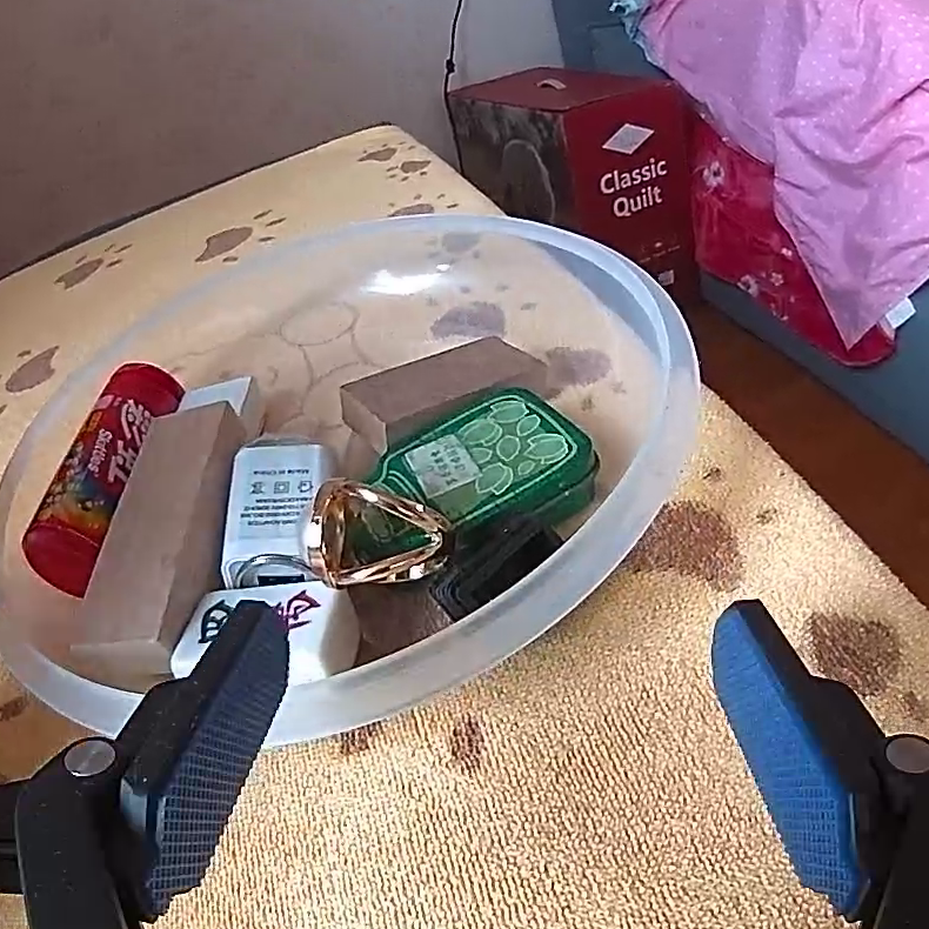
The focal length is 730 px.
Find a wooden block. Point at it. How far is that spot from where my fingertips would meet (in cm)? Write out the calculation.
Where the fingertips would meet: pixel (510, 619), depth ≈ 12.9 cm
Wooden block: pixel (392, 403), depth ≈ 20.5 cm
Forward = object depth − fingertip depth = 20.5 − 12.9 = 7.6 cm
Right of the fingertips ≈ -3.3 cm
Down from the fingertips ≈ -4.1 cm
Distance = √(forward² + right² + down²) = √(7.6² + (-3.3)² + (-4.1)²) = 9.2 cm
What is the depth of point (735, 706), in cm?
9.8
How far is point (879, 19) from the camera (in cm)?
83.4
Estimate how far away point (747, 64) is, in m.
1.129
